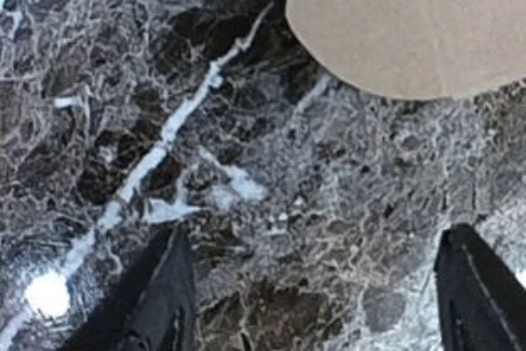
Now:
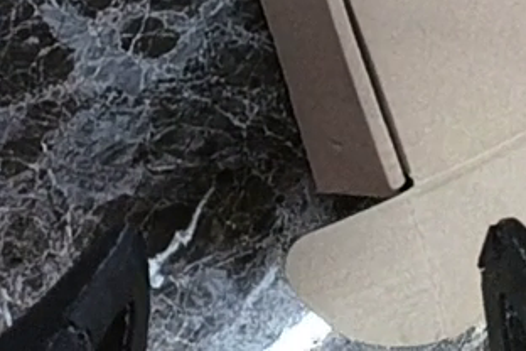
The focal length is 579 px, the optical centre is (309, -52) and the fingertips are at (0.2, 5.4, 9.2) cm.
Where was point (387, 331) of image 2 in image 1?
[385, 80]
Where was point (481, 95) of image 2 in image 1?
out of view
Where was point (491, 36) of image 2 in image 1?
out of view
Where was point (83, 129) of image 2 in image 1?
out of view
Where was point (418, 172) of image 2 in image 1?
out of view
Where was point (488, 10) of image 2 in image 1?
out of view
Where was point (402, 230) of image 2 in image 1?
out of view
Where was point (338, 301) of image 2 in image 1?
[334, 43]
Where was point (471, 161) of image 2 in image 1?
out of view
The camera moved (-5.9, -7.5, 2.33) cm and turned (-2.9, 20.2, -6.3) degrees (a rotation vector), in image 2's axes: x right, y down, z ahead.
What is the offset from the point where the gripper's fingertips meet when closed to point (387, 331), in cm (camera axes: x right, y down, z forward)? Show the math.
Match in image 1: (385, 80)
Lens distortion: too large to triangulate
Estimated depth: about 13.1 cm
Right of the camera: about 2.1 cm
Down from the camera: about 10.3 cm
Offset = (right, down, depth) - fingertips = (2.1, 10.3, 13.1) - (0.2, 5.4, 9.2) = (1.9, 4.9, 3.9) cm
Would the fingertips close on that exact spot? no
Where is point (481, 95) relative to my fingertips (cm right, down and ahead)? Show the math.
Match in image 1: out of view, so can't triangulate
Estimated depth: about 16.8 cm
Right of the camera: about 5.3 cm
Down from the camera: about 4.5 cm
Offset = (right, down, depth) - fingertips = (5.3, 4.5, 16.8) - (0.2, 5.4, 9.2) = (5.1, -0.9, 7.6) cm
Would the fingertips close on that exact spot? no
